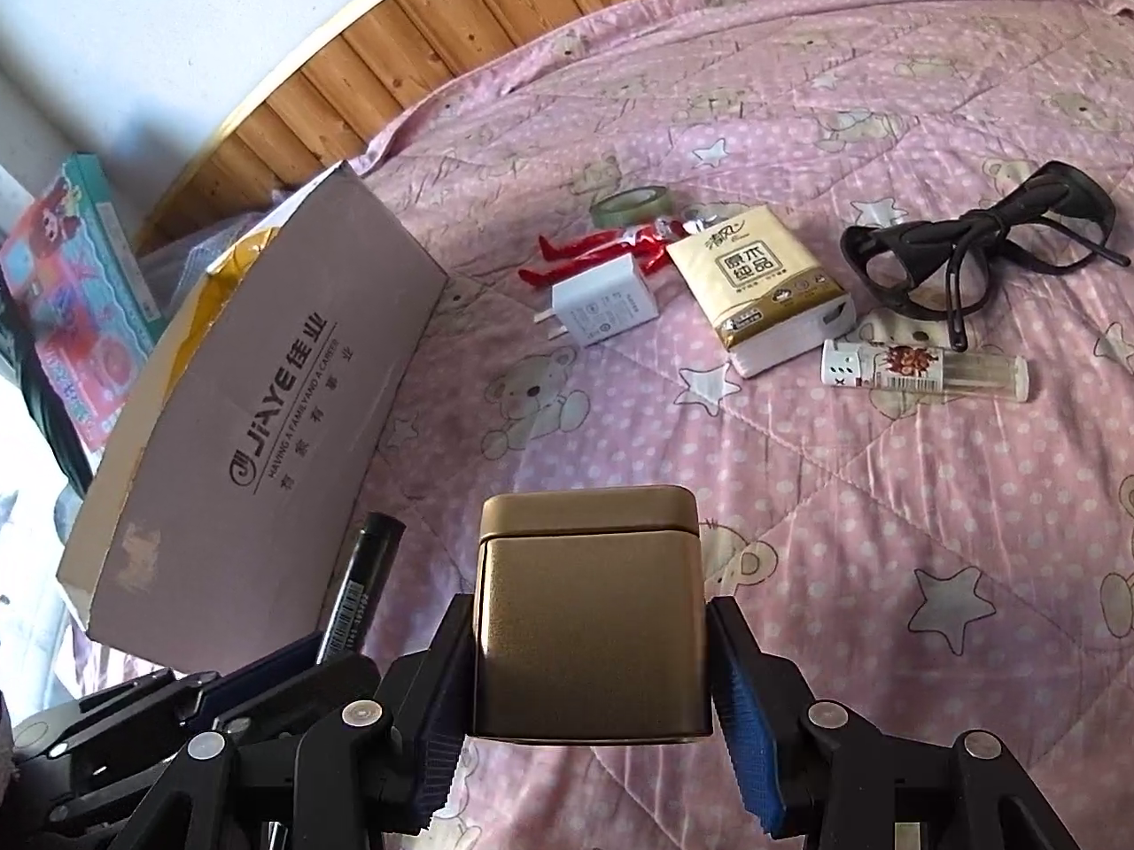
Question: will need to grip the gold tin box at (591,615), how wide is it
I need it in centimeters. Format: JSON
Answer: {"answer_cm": 4.5}

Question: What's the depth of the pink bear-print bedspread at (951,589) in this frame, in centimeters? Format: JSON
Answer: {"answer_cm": 13.7}

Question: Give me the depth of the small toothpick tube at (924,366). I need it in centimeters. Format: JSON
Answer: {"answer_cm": 16.7}

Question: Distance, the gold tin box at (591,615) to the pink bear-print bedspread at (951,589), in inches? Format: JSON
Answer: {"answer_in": 4.6}

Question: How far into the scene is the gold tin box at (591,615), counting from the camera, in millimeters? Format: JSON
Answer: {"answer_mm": 101}

